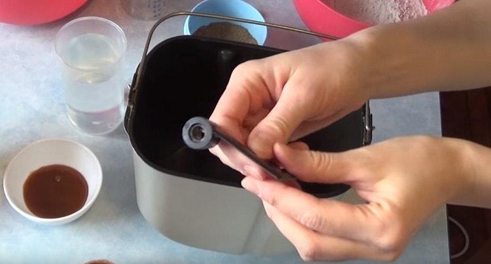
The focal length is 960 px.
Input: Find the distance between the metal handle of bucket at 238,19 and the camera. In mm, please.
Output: Seen from the camera, the metal handle of bucket at 238,19 lies at a depth of 782 mm.
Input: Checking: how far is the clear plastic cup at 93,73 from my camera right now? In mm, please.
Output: The clear plastic cup at 93,73 is at a depth of 815 mm.
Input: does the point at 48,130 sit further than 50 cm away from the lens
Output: Yes.
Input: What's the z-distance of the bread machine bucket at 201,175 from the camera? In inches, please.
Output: From where the picture was taken, the bread machine bucket at 201,175 is about 31.8 in away.
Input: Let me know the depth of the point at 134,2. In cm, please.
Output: Along the camera's viewing axis, the point at 134,2 is 91.2 cm out.
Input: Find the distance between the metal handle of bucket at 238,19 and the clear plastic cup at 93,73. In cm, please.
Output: The metal handle of bucket at 238,19 and the clear plastic cup at 93,73 are 13.4 cm apart.
